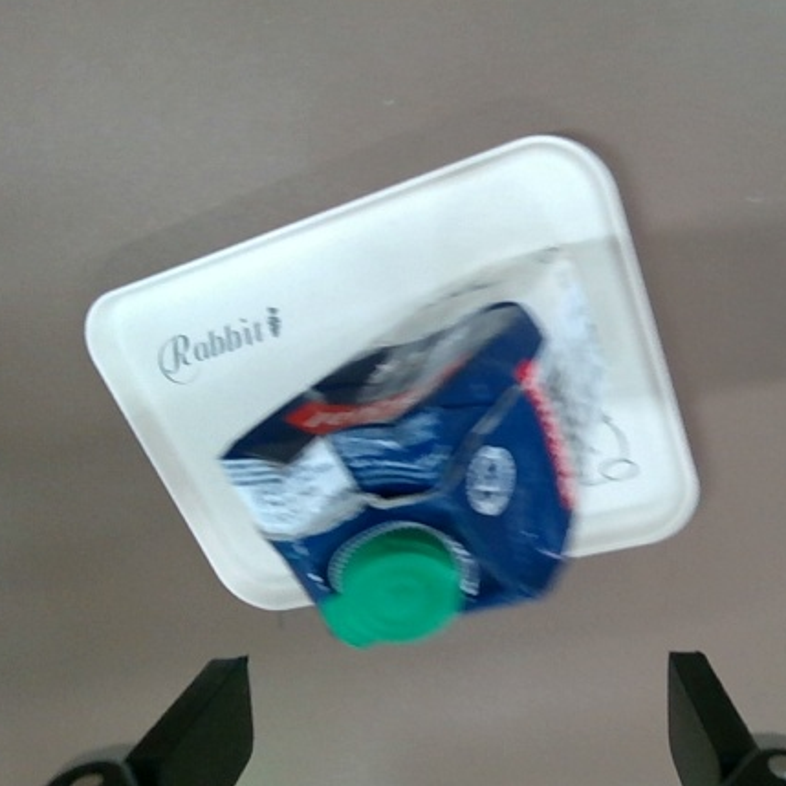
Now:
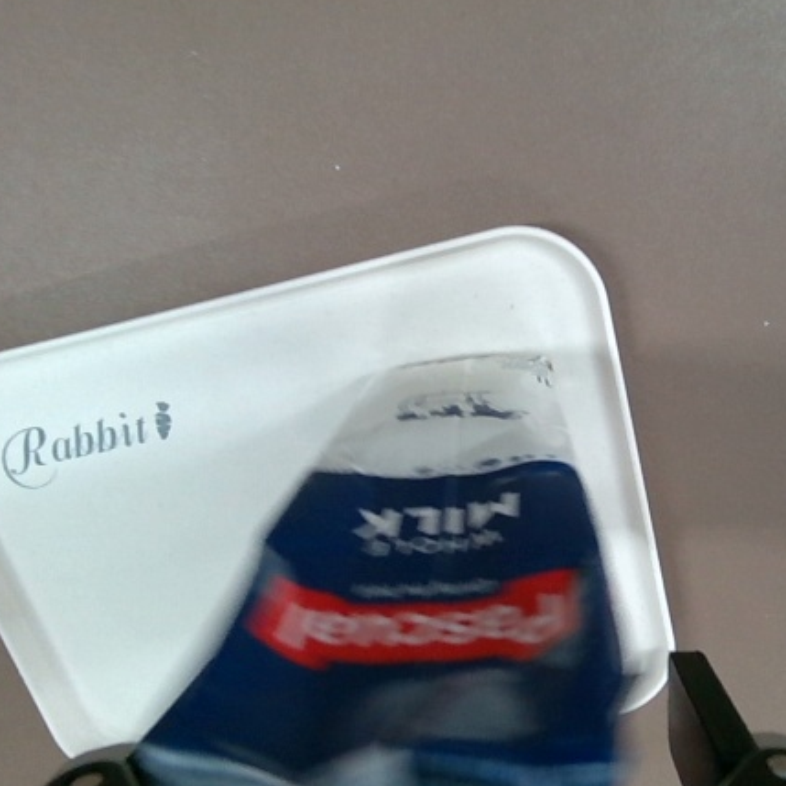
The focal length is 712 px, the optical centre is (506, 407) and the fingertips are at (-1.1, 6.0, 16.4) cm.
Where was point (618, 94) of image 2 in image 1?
[612, 12]
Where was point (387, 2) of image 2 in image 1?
out of view
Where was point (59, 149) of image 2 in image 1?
[177, 111]
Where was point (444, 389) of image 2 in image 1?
[488, 284]
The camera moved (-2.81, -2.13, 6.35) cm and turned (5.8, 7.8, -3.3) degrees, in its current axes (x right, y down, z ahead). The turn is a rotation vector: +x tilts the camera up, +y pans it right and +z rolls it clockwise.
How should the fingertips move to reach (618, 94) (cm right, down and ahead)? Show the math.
In image 1: (612, 12)
Lens distortion: small
Without the rotation = (612, 12) rotated by (-5.8, -7.8, 3.3) degrees = (531, 109)
Disparity in x = 531 - 618 = -87 px
Pixels from centre = 531 - 506 = 25 px
Depth = (focal length × move right - pixels from centre × move ahead) / disparity = (712 × (-2.81) - 25 × 6.35) / (-87) = (-2000.72 - 158.75) / (-87) = -2159.47 / (-87) = 24.8 cm
Right of the camera = (x - centre x) × depth / focal length = (618 - 506) × 24.8 / 712 = 3.9 cm
Down from the camera = (y - centre y) × depth / focal length = (94 - 407) × 24.8 / 712 = -10.9 cm
From the fingertips = (right, down, depth) - fingertips = (3.9, -10.9, 24.8) - (-1.1, 6.0, 16.4) = (5.0, -16.9, 8.4) cm
Between the fingers? no
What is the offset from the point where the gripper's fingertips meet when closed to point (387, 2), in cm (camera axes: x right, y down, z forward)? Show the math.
In image 1: out of view, so can't triangulate
Depth ≈ 24.6 cm
Right of the camera ≈ -4.2 cm
Down from the camera ≈ -14.2 cm
From the fingertips = (right, down, depth) - fingertips = (-4.2, -14.2, 24.6) - (-1.1, 6.0, 16.4) = (-3.1, -20.2, 8.2) cm
Between the fingers? no
